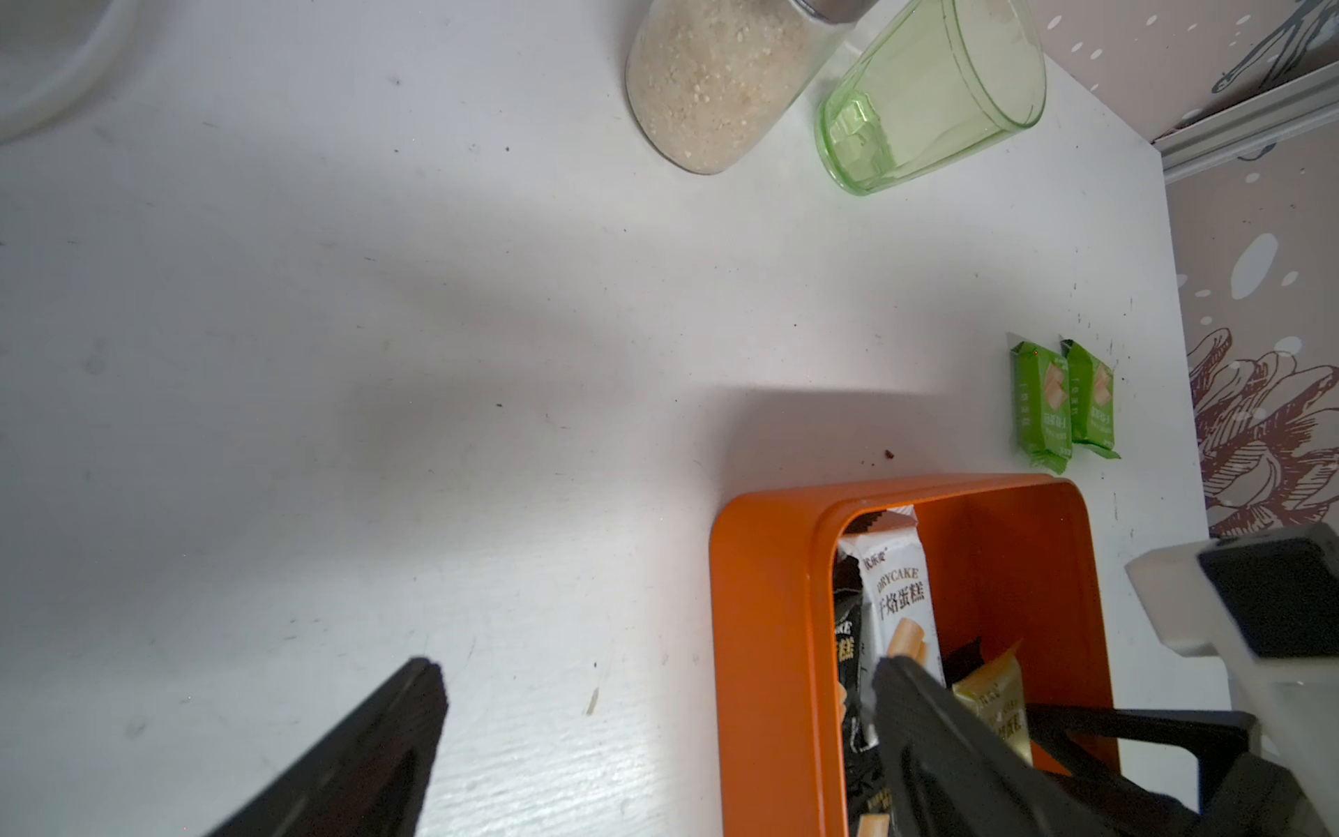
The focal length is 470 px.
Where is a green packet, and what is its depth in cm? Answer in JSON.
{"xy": [1090, 373], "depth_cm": 35.2}
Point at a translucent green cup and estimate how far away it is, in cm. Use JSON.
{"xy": [941, 88], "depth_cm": 19.2}
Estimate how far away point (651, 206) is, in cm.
19.5
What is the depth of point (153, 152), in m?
0.123
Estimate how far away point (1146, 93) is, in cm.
50.8
